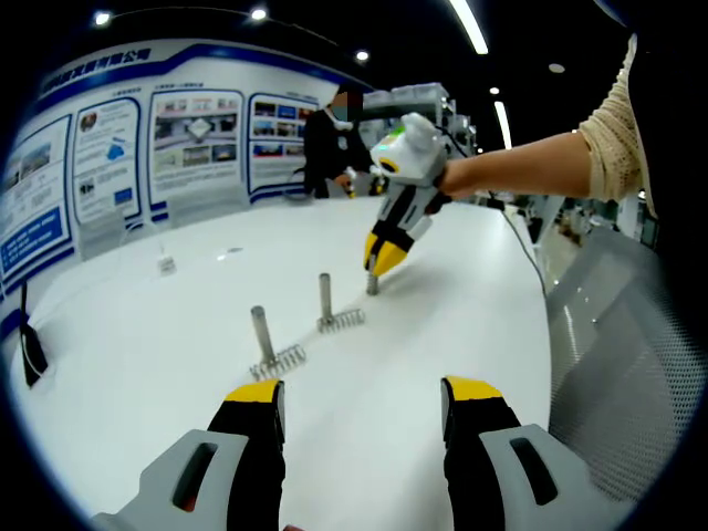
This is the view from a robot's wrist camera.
Operator: If you measured straight from the surface at (401, 172) to the pins located at (262, 330) with a ruler, what would you get, in m? Answer in a sentence.
Robot: The Euclidean distance from the surface at (401, 172) to the pins located at (262, 330) measures 0.224 m.
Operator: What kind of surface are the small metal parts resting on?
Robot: A white tabletop
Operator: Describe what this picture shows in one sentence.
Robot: A person's arm holds a yellow-tipped gripper over a metal part on a white table, near metal rods and coiled springs, with display boards on the wall behind.
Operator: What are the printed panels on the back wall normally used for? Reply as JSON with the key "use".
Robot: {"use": "displaying information to people"}
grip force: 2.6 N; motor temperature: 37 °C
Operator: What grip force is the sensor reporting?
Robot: 2.6 N
Operator: Tell me the distance from the viewpoint to the pins located at (262, 330). In m, please. Answer in a sentence.
Robot: The pins located at (262, 330) appear at a camera distance of 0.178 m.
